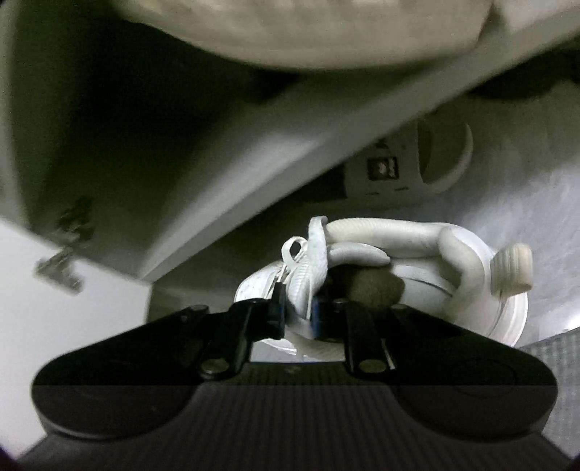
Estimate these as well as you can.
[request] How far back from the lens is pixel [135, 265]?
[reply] 24.5 centimetres
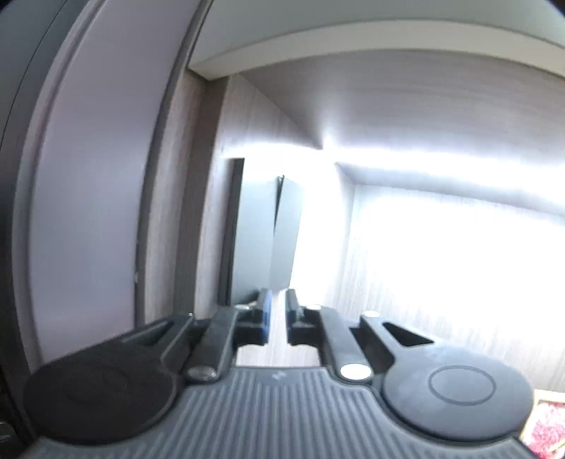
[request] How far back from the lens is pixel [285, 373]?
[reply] 6.3 centimetres
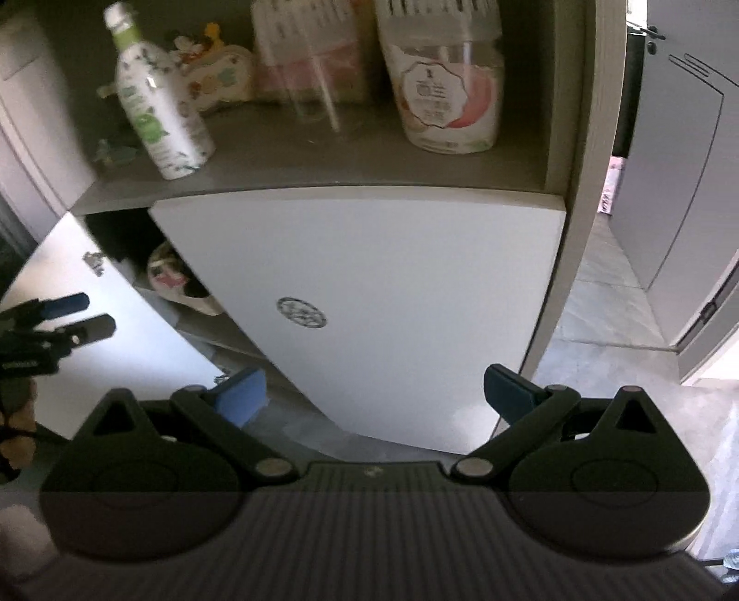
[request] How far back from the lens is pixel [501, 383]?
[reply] 11.4 centimetres
